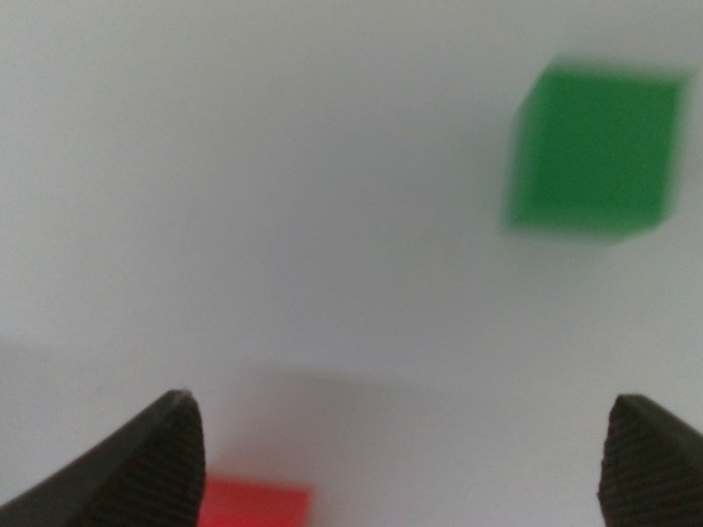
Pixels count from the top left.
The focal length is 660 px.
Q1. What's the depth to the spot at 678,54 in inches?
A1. 10.9 inches

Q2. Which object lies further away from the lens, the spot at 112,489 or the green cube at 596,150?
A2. The green cube at 596,150

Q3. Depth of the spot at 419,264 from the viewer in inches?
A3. 11.1 inches

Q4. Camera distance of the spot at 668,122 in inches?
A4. 9.0 inches

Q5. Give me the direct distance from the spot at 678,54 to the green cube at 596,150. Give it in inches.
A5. 3.3 inches

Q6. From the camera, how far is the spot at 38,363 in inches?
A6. 11.5 inches

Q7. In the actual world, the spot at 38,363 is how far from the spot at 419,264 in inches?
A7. 6.7 inches

